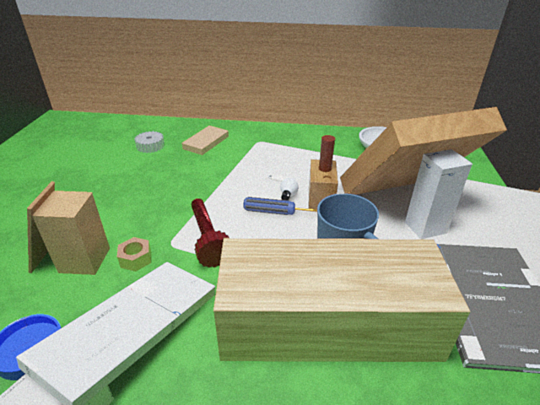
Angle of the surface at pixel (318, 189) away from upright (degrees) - 0 degrees
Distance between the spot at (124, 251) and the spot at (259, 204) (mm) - 199 mm
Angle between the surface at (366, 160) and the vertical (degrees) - 0 degrees
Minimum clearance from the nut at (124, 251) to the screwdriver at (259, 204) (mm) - 148 mm
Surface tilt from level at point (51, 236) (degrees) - 90 degrees
